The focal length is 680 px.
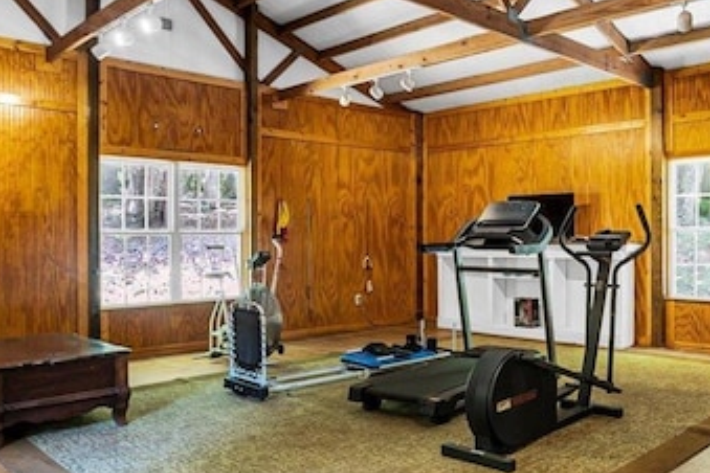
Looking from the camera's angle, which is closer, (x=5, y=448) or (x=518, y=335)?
(x=5, y=448)

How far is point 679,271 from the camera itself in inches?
284

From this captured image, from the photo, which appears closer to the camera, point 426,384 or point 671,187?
point 426,384

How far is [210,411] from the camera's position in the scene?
4.97 metres

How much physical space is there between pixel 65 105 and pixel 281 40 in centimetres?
273

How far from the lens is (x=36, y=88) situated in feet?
22.9

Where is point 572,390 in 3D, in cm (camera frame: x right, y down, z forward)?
(151, 106, 449)

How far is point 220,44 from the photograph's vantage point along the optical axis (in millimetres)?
8168

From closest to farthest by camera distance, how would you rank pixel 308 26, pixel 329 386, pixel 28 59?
1. pixel 329 386
2. pixel 28 59
3. pixel 308 26

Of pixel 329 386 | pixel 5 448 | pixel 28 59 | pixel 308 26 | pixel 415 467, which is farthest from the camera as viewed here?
pixel 308 26

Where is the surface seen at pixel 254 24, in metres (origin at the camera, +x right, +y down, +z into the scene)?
(-1.15, -2.51, 8.33)

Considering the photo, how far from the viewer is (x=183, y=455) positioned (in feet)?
13.0

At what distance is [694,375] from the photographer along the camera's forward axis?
5.61 metres

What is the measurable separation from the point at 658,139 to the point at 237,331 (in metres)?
5.01

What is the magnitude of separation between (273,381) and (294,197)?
136 inches

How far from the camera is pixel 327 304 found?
8.89 m

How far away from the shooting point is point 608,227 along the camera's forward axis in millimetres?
7720

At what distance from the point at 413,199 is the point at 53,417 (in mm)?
6362

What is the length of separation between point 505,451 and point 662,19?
4890 mm

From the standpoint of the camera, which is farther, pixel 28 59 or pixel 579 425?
pixel 28 59

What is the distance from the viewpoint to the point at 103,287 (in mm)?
7318

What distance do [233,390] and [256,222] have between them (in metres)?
3.06

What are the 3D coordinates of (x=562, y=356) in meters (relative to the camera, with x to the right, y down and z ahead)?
(2.16, 1.25, 6.78)
